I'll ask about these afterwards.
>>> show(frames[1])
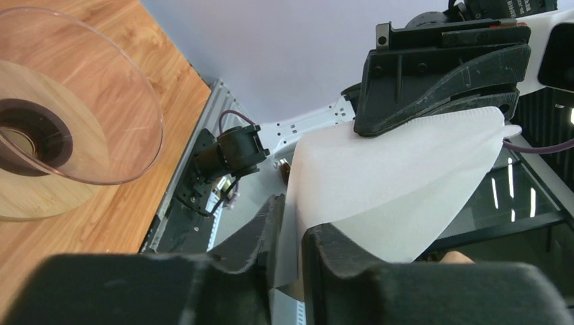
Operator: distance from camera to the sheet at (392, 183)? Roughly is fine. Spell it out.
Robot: Thirteen centimetres.
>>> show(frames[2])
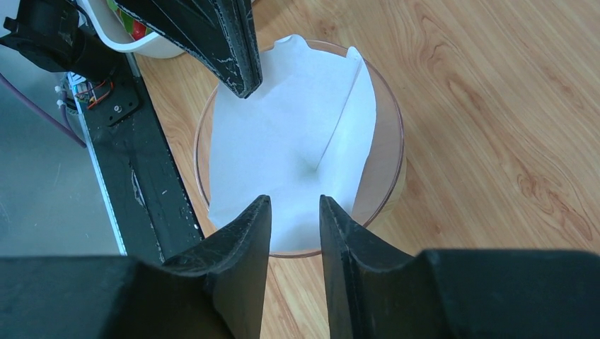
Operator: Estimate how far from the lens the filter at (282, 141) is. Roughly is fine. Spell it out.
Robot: Eighteen centimetres.
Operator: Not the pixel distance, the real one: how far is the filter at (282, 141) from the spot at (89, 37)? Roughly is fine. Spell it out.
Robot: Forty-one centimetres.
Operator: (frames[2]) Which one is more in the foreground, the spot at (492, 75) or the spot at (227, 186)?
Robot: The spot at (227, 186).
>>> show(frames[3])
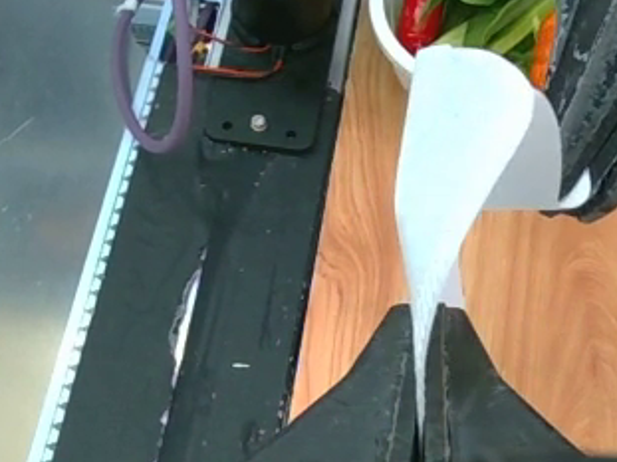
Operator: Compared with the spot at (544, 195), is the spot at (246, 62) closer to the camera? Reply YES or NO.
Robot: NO.
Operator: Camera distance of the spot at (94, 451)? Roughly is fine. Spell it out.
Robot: Forty-seven centimetres.
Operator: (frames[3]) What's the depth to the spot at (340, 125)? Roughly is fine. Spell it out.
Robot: Fifty-five centimetres.
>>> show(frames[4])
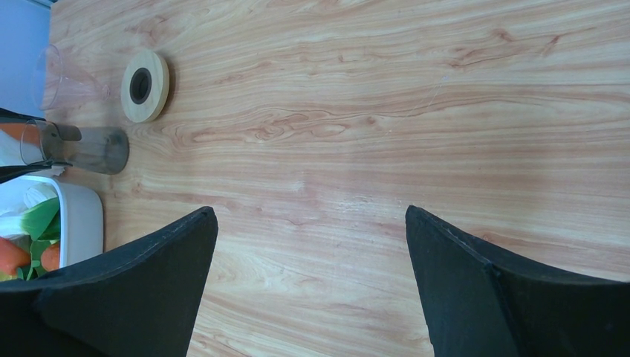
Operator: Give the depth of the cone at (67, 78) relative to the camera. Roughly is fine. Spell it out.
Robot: Seventy-two centimetres.
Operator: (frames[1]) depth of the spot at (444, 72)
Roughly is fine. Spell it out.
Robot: Twenty centimetres.
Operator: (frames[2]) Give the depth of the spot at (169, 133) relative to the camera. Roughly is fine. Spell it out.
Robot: Forty-four centimetres.
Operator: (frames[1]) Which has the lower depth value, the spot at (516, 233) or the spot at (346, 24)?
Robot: The spot at (346, 24).
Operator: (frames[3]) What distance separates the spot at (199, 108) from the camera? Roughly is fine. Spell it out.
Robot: Fifty-six centimetres.
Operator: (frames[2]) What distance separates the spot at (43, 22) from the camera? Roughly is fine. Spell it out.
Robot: Thirty-six centimetres.
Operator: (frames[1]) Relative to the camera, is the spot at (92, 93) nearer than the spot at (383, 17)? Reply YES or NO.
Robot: YES.
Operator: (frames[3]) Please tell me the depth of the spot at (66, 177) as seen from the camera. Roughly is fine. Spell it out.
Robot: Fifty-four centimetres.
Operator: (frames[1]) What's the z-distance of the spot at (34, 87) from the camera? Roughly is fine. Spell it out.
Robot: Twenty-two centimetres.
